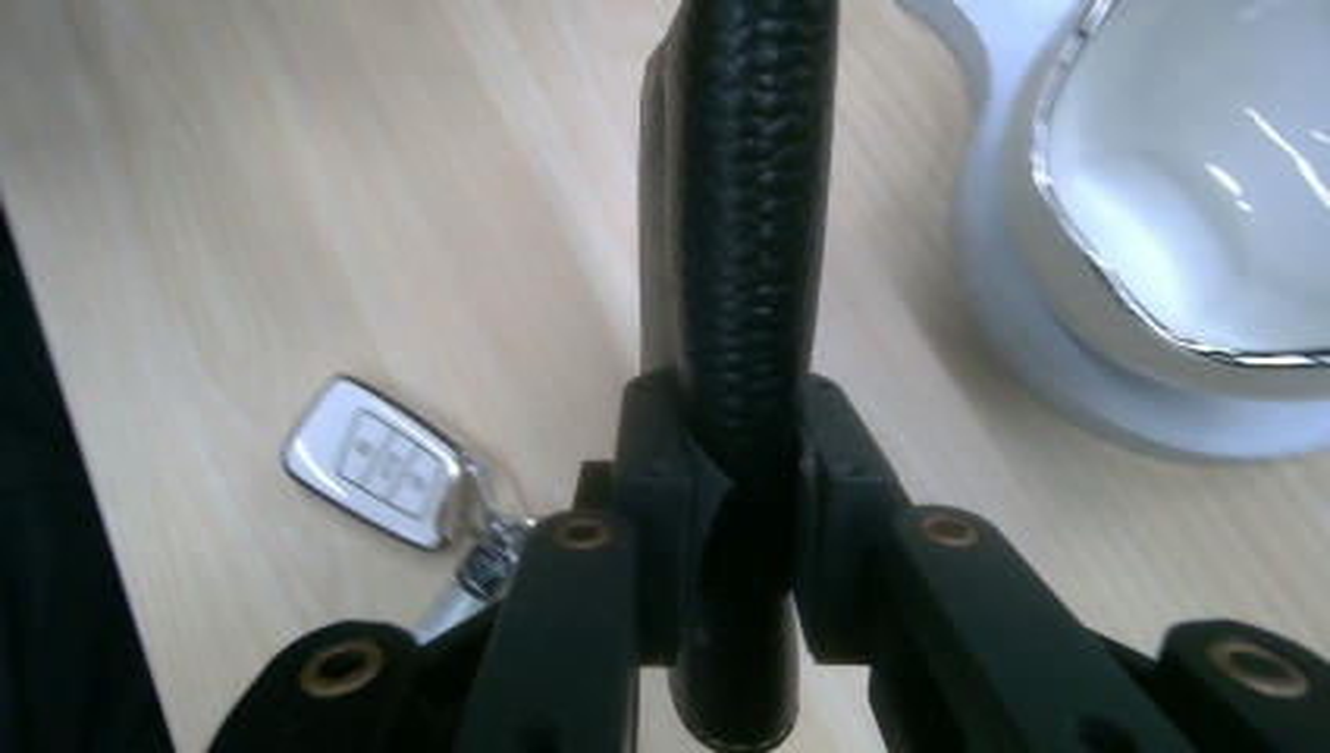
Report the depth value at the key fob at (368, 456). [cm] 22.3 cm.
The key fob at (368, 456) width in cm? 3.6 cm.
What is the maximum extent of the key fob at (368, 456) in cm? 6.4 cm.
